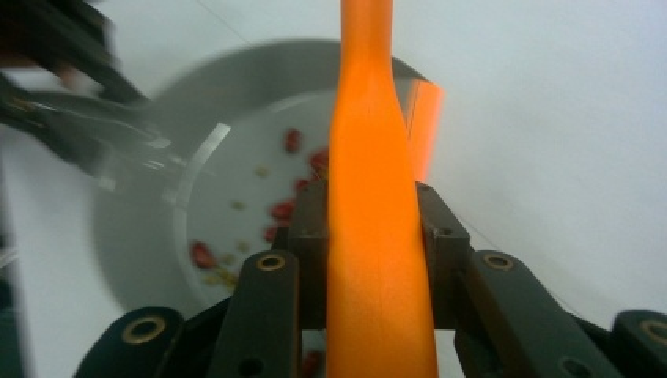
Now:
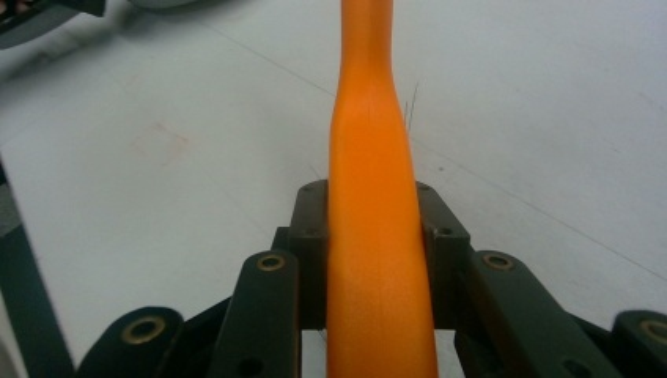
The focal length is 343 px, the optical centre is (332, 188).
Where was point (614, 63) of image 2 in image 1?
out of view
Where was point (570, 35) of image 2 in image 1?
out of view
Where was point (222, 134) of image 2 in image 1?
hidden
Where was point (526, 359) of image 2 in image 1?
on the gripper
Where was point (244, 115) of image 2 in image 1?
hidden
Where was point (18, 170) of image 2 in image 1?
[38, 294]
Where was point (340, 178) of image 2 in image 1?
moved
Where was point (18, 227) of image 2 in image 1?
out of view
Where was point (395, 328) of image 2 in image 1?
moved
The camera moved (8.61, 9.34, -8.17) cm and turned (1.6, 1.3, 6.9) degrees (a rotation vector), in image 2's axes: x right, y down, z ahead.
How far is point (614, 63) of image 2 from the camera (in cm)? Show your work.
In image 1: out of view, so can't triangulate
Depth ≈ 18.6 cm
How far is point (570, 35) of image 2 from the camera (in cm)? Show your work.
In image 1: out of view, so can't triangulate
Depth ≈ 20.4 cm
